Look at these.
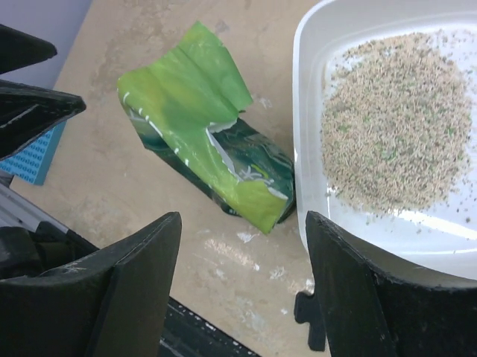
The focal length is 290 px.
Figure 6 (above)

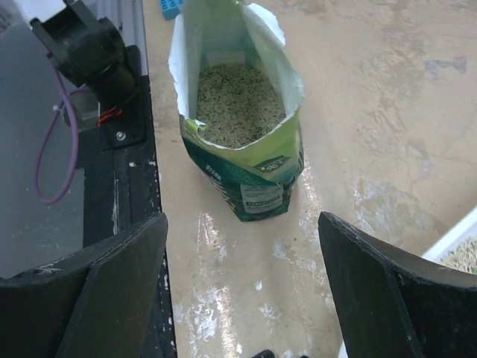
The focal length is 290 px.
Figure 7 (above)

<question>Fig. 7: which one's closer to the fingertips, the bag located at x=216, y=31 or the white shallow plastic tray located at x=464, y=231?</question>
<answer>The bag.</answer>
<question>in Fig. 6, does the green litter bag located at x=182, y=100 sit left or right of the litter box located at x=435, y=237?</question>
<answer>Left.</answer>
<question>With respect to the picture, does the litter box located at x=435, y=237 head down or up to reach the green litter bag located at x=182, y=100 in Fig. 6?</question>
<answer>Up.</answer>
